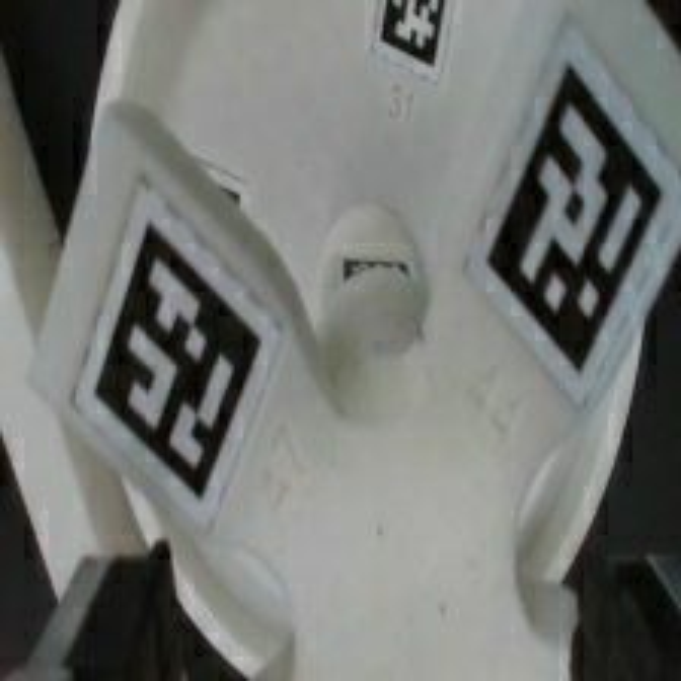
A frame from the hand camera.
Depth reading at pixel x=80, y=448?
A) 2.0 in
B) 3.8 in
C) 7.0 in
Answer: C) 7.0 in
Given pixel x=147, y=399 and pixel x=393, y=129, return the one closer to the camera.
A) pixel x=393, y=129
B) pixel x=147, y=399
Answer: B) pixel x=147, y=399
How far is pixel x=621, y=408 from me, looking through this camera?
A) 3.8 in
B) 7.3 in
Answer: B) 7.3 in
